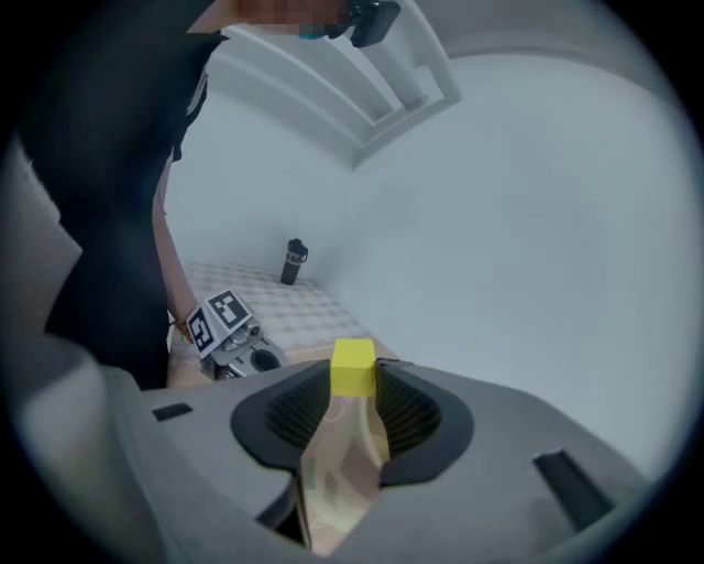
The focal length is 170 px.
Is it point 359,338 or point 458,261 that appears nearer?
point 458,261

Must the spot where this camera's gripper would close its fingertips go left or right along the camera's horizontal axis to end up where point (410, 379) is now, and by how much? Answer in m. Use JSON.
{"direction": "right", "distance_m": 0.036}

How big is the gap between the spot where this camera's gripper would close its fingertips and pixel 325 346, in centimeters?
38.4

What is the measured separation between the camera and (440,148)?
1.701 ft

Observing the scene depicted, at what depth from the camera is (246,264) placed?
0.727 meters

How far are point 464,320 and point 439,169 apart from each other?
54.5cm

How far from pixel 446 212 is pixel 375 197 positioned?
0.339 m

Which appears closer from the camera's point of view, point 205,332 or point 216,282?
point 205,332

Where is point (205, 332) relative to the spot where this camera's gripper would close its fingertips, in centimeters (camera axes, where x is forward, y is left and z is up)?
(5.8, 18.0, -1.6)

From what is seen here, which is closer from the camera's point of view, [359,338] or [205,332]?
[205,332]

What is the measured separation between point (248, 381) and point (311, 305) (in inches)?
24.39

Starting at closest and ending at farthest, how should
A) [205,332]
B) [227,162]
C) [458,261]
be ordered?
[205,332], [458,261], [227,162]

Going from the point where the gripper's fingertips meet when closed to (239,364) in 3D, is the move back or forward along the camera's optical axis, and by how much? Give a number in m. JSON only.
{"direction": "forward", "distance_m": 0.078}

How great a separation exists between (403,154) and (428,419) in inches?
34.66

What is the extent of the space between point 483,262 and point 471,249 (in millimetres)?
54

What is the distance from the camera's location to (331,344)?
1.565ft

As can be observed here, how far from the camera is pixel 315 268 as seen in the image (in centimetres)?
95.2

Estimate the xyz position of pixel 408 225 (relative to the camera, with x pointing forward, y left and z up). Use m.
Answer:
(0.588, -0.212, 0.197)

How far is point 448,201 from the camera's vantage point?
0.491 m

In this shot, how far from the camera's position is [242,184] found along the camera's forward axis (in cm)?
59.4

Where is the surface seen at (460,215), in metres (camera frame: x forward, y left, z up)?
(0.461, -0.349, 0.201)

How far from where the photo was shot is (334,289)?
0.809 m

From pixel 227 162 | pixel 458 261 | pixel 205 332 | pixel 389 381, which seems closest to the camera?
pixel 389 381

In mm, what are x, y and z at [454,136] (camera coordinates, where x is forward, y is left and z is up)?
(478, -412, 569)

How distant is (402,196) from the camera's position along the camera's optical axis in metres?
0.623

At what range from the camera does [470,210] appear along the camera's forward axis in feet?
1.443

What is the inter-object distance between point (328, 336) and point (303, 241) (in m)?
0.551
